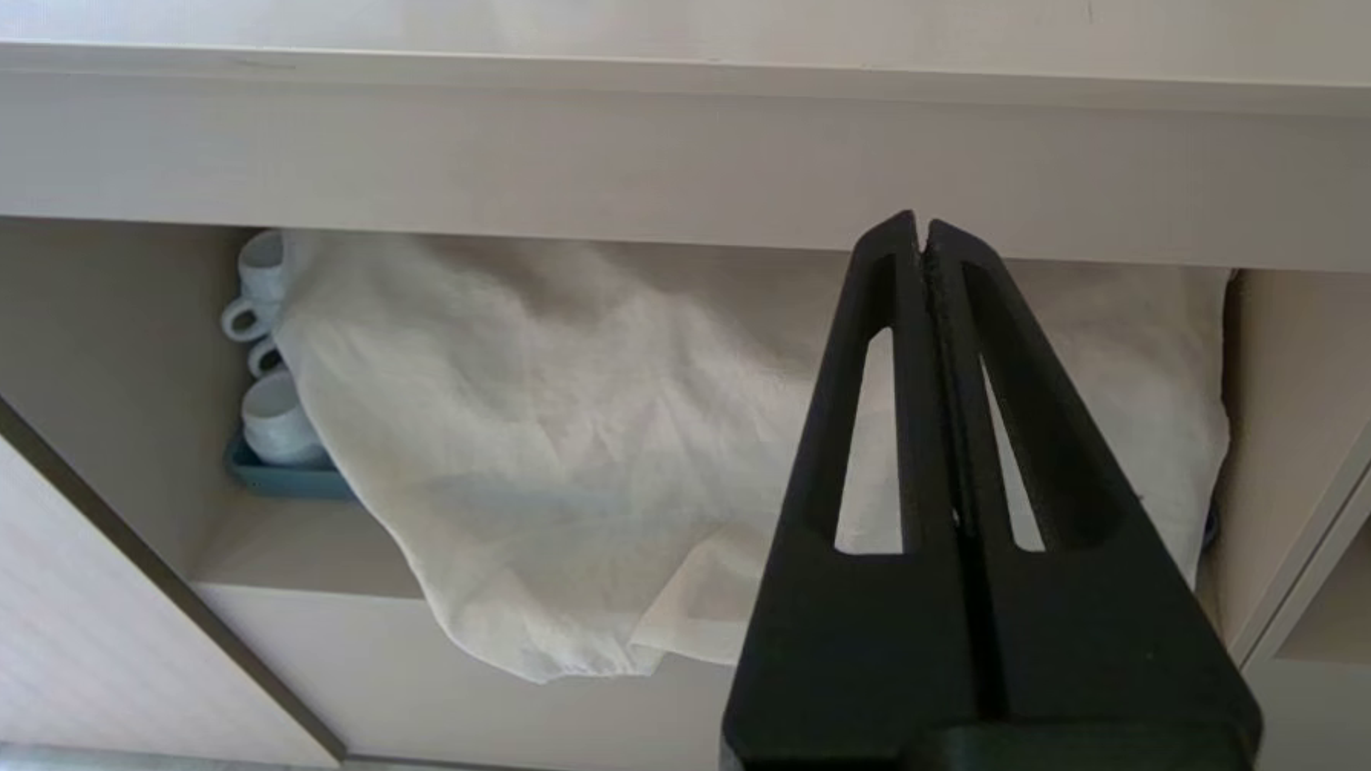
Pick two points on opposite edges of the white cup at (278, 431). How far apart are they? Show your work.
Physical size ≈ 7.3 cm
Opposite edges: (256, 383), (295, 466)
Size in the image = √((295 − 256)² + (466 − 383)²) = 92 px
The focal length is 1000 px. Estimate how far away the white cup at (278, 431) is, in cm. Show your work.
Distance = focal length × physical size ÷ size in the image = 1000 × 7.3 ÷ 92 = 79.3 cm
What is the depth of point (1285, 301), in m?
0.641
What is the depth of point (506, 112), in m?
0.417
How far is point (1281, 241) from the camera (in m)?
0.436
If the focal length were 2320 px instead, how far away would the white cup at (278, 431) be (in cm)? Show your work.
Distance = focal length × physical size ÷ size in the image = 2320 × 7.3 ÷ 92 = 184.1 cm
